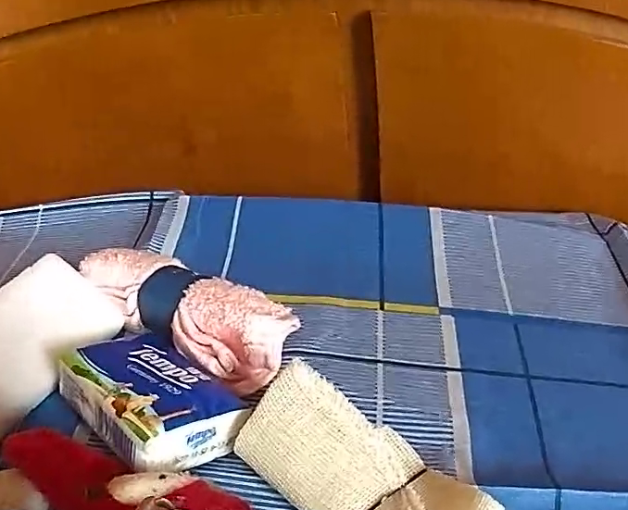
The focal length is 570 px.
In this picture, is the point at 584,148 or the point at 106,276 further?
the point at 584,148

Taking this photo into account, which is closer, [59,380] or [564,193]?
[59,380]

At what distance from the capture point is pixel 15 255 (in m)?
0.39

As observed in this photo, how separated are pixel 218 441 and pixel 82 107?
325 mm

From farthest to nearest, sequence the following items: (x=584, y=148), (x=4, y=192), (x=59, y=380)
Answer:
(x=4, y=192) → (x=584, y=148) → (x=59, y=380)

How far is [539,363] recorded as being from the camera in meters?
0.29

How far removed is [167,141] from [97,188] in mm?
79

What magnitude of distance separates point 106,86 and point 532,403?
370 mm

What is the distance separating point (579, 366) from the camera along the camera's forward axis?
28.6cm

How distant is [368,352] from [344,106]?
8.29 inches

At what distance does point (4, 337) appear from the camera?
0.24 m

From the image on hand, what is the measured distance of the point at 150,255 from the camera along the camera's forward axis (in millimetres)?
296

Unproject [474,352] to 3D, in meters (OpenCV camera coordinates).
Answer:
(0.086, 0.046, 0.292)

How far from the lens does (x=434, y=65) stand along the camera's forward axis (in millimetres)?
401

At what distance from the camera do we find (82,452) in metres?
0.18

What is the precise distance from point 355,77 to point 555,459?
0.29 meters

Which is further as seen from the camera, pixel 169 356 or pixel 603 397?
pixel 603 397

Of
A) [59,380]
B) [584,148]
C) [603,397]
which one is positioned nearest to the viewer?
[59,380]

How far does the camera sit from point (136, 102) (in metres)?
0.43

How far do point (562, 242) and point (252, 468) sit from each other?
0.924 feet

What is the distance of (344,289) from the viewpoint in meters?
0.34

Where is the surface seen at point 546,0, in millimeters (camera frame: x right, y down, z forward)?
(174, -193, 362)

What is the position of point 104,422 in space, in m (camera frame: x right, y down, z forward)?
(-0.082, 0.065, 0.205)
